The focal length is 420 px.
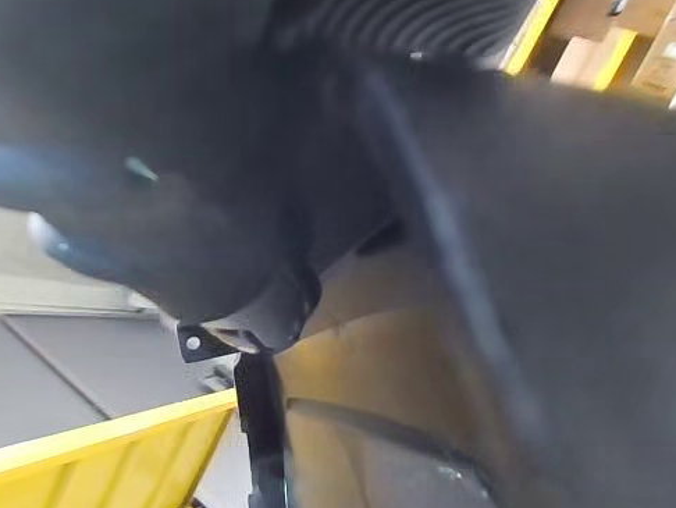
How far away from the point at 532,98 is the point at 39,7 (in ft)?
0.191

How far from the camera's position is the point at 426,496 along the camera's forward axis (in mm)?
70

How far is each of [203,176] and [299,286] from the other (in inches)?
1.35

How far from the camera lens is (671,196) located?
0.179 ft

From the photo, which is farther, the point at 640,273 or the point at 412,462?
the point at 412,462

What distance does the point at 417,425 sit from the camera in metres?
0.070

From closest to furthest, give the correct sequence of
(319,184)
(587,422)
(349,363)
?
(587,422) < (319,184) < (349,363)

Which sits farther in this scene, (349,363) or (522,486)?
(349,363)

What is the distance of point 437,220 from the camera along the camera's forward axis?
0.056m

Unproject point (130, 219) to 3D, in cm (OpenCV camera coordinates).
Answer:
(-3.1, -0.5, 6.2)

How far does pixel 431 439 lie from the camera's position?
6.8cm

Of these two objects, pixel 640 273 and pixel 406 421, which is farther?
pixel 406 421

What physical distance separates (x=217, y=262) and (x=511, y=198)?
4.7 cm

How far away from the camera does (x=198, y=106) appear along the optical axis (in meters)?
0.051

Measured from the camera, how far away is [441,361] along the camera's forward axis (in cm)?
6.1

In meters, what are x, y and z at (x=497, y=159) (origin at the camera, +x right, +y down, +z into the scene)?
(0.021, -0.012, 0.056)

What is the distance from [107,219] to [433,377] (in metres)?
0.054

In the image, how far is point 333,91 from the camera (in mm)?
56

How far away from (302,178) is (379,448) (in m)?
0.053

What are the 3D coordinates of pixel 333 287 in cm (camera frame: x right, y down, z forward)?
(-0.1, 0.7, 8.7)

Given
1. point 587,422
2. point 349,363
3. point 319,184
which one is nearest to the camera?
point 587,422

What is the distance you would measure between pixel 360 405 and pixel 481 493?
0.032 m

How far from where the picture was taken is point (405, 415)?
0.072m
